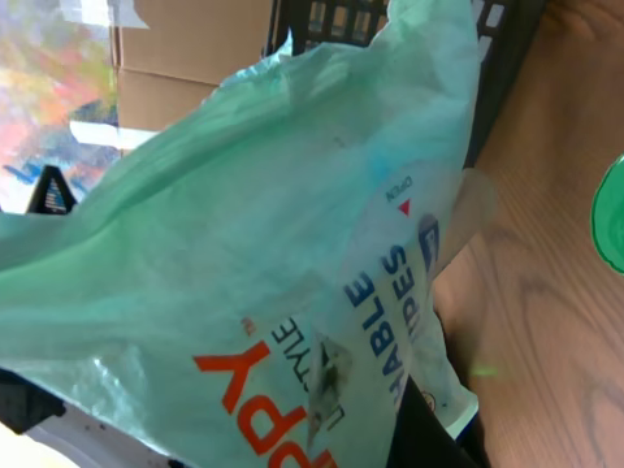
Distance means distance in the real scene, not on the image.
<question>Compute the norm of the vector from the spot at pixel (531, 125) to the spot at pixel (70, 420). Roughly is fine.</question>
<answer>607 millimeters</answer>
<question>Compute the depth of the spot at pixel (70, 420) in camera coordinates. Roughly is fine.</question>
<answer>499 millimeters</answer>
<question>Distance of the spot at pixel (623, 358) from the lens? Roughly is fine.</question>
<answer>280 millimeters</answer>
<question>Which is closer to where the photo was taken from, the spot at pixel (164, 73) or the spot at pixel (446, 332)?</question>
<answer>the spot at pixel (446, 332)</answer>
